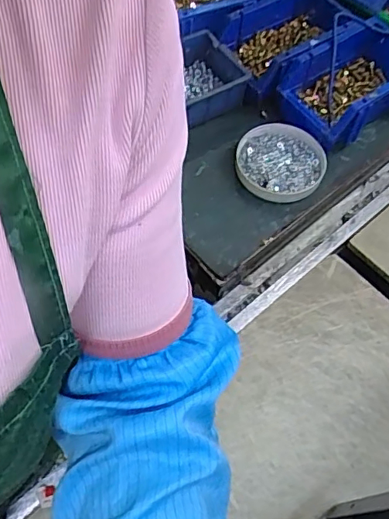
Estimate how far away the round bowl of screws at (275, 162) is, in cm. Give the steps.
Opposite edges: (234, 162), (327, 162)
True size ≈ 10.8 cm
Size in the image = 327 − 234 = 93 px
Focal length ≈ 520 px
Distance = focal length × true size / size in the image = 520 × 10.8 / 93 = 60.4 cm
